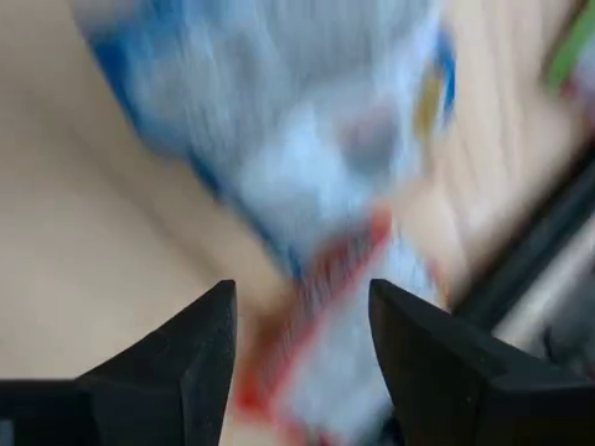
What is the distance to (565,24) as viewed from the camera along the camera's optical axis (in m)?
0.293

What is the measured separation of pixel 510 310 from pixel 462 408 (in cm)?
32.3

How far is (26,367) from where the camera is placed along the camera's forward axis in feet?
0.484

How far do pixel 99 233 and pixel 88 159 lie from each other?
2.9 cm

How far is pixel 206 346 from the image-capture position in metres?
0.069

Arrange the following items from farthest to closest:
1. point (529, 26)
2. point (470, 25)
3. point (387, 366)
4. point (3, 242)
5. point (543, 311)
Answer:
point (543, 311) > point (529, 26) > point (470, 25) > point (3, 242) > point (387, 366)

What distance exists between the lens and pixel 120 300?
16.2 centimetres

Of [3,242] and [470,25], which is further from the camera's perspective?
[470,25]

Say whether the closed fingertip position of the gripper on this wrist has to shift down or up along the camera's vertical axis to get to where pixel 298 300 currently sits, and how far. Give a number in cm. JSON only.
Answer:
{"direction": "down", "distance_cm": 2.3}

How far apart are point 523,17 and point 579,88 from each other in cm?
6.9

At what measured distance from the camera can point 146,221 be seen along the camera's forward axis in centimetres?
15.9

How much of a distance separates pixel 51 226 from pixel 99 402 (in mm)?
127

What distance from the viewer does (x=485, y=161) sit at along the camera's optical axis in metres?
0.290

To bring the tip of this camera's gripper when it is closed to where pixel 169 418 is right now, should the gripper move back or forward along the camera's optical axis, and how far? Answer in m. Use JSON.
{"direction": "back", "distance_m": 0.058}

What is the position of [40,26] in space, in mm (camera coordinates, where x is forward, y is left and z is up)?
(119, 80, 61)

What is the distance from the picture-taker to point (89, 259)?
5.89 inches

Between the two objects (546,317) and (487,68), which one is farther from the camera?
(546,317)

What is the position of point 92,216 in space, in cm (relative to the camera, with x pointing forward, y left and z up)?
(14.5, 7.7, 0.3)

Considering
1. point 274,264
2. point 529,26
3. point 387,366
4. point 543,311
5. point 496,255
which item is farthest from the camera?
point 543,311

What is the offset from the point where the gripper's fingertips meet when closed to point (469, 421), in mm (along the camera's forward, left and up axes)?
(-44, -25, -13)

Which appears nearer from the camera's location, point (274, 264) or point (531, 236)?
point (274, 264)

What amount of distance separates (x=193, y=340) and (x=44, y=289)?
0.107m

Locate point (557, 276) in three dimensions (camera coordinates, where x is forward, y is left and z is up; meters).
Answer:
(0.385, -0.238, -0.050)

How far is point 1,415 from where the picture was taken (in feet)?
0.107

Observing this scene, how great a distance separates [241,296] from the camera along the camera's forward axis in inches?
7.83

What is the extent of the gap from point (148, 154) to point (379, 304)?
0.104m

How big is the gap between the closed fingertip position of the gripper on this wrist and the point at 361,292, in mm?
111
